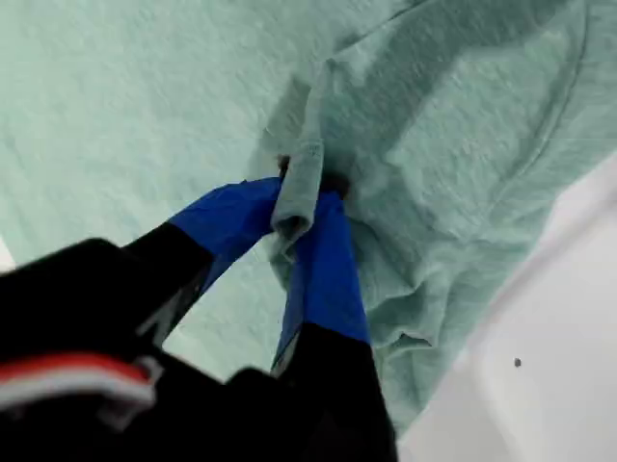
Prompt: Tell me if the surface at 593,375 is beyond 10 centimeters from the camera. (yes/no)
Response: yes

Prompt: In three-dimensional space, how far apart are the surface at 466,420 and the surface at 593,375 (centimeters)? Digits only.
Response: 6

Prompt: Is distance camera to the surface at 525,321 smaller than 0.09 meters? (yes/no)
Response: no

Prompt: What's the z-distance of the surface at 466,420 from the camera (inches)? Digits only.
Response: 9

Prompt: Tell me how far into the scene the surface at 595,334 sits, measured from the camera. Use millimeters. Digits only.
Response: 191

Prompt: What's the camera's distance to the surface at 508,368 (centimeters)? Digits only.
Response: 21

